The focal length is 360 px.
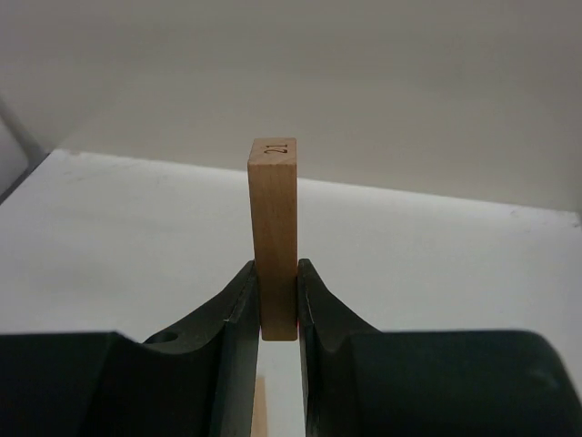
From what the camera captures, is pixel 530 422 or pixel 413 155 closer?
pixel 530 422

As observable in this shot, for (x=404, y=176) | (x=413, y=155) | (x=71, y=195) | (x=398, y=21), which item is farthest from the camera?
(x=71, y=195)

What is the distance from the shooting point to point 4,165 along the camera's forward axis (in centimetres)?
80.2

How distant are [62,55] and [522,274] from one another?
853 millimetres

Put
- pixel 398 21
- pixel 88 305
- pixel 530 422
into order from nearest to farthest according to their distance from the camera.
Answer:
pixel 530 422 → pixel 398 21 → pixel 88 305

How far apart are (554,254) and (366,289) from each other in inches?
12.65

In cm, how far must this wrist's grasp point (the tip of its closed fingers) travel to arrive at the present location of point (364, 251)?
47.6

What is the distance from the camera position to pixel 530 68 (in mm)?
474

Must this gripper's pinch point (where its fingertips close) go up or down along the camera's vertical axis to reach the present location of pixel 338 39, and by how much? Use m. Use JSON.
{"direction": "up", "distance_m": 0.273}

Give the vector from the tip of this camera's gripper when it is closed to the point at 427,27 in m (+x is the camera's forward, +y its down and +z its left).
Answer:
(0.314, -0.271, -0.181)

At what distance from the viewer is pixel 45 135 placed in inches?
31.06

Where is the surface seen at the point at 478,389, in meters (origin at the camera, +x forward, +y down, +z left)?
(0.030, 0.014, -0.016)

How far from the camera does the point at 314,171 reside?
0.700 m

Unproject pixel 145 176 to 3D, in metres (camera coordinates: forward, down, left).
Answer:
(0.747, -0.094, 0.306)

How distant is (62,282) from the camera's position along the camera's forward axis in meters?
0.591

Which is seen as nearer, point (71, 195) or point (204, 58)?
point (204, 58)

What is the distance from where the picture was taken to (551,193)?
2.028 ft

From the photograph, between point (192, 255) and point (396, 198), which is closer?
point (192, 255)

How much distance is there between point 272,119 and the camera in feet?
2.060

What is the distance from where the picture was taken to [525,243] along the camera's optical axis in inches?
23.71

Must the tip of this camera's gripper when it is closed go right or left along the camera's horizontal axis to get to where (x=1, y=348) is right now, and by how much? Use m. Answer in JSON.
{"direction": "left", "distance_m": 0.022}

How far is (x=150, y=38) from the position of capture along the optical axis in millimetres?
558

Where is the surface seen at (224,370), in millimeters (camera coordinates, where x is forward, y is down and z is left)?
(68, 28, 13)

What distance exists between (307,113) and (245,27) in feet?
0.529

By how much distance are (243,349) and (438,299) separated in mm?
517

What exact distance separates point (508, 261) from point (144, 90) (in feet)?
2.262

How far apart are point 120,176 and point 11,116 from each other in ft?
0.916
